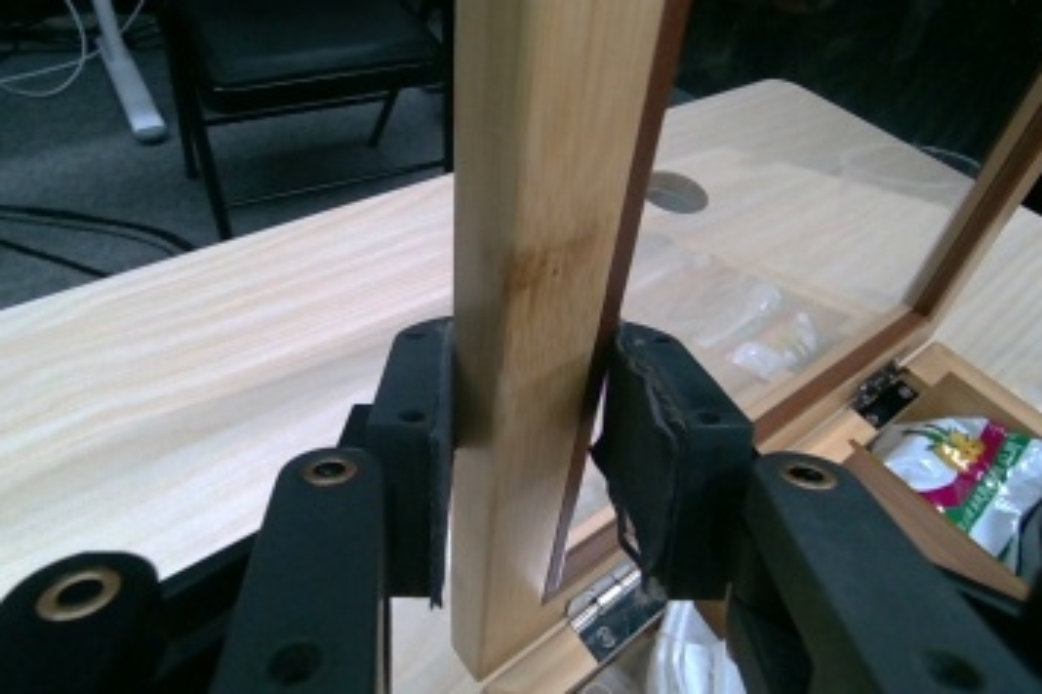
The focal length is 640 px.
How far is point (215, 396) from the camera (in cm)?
28.5
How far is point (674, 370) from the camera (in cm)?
8.8
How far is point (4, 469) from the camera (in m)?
0.251
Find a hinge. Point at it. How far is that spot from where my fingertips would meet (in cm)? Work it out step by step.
Where the fingertips would meet: pixel (533, 384), depth ≈ 11.4 cm
Hinge: pixel (610, 613), depth ≈ 16.8 cm
Forward = object depth − fingertip depth = 16.8 − 11.4 = 5.4 cm
Right of the fingertips ≈ 2.5 cm
Down from the fingertips ≈ 6.4 cm
Distance = √(forward² + right² + down²) = √(5.4² + 2.5² + 6.4²) = 8.7 cm
